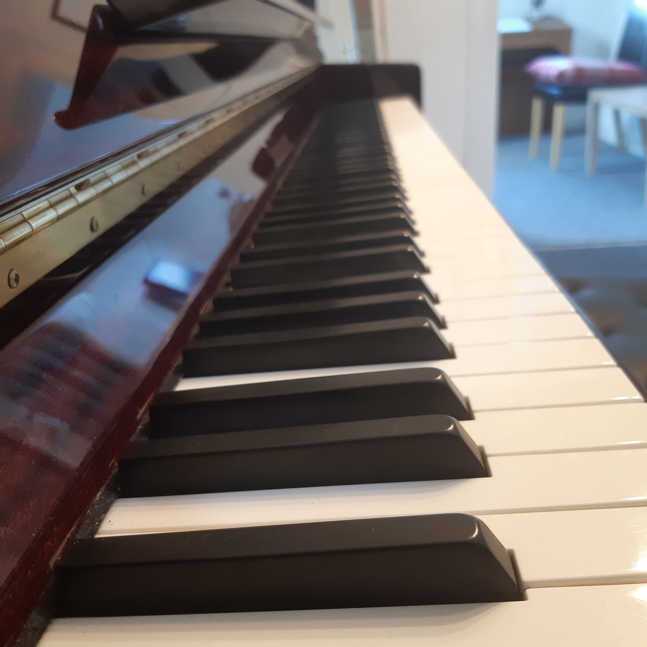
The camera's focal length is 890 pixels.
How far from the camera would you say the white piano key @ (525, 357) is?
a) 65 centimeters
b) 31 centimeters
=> b
